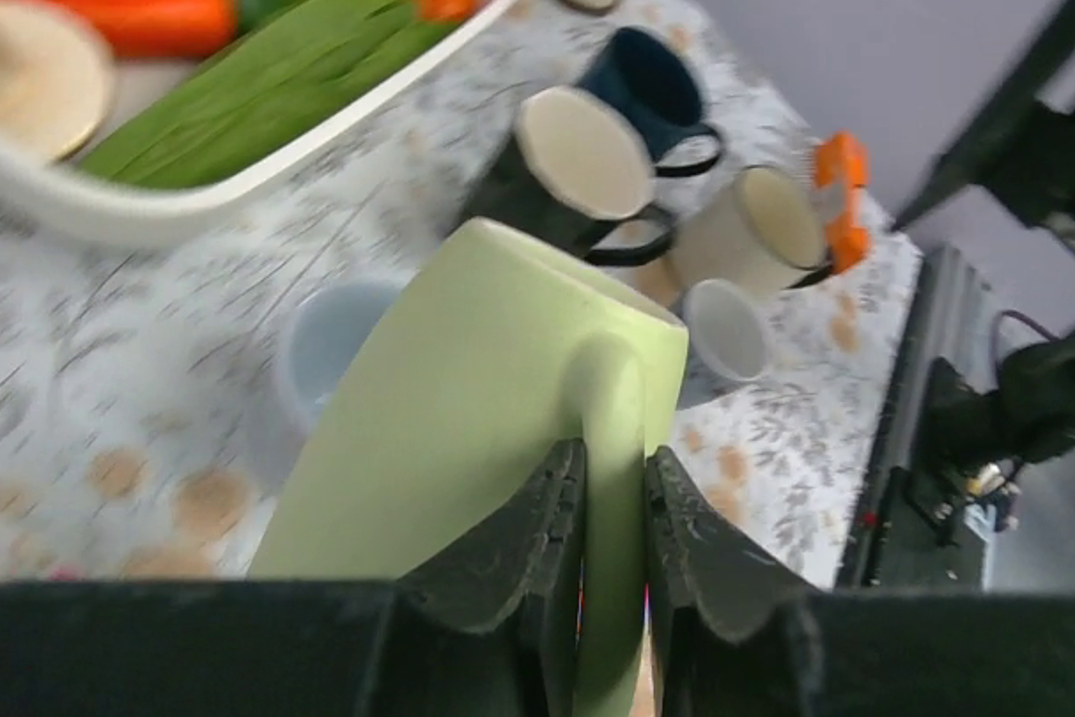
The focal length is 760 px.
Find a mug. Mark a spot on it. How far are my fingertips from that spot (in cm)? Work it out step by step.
Where the fingertips would meet: at (612, 458), depth ≈ 14.9 cm
Mug: at (753, 243), depth ≈ 52.6 cm
Forward = object depth - fingertip depth = 52.6 - 14.9 = 37.7 cm
Right of the fingertips ≈ 9.2 cm
Down from the fingertips ≈ -10.1 cm
Total distance = sqrt(forward^2 + right^2 + down^2) = sqrt(37.7^2 + 9.2^2 + (-10.1)^2) = 40.1 cm
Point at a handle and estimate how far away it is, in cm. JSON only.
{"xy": [606, 381], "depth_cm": 14.7}
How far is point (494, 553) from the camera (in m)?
0.088
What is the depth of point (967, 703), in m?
0.031
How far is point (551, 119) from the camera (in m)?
0.408
